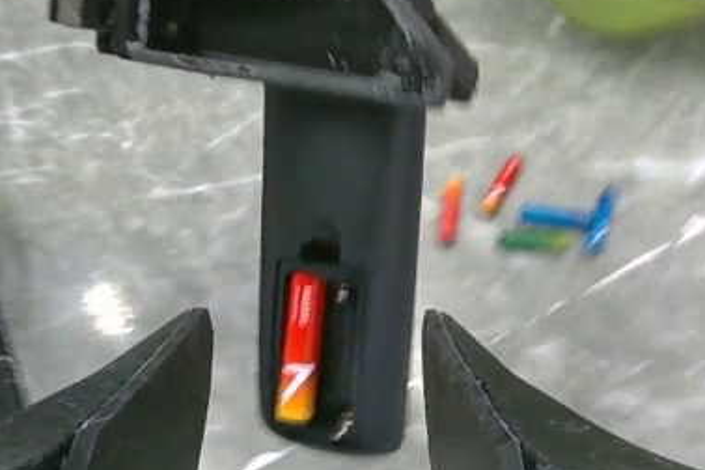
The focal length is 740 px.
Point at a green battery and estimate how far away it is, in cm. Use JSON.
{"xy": [519, 239], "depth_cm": 45.4}
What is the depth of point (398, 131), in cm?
19.6
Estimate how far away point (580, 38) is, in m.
0.521
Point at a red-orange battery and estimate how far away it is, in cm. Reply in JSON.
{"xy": [308, 288], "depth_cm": 20.5}
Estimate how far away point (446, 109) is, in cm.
50.7
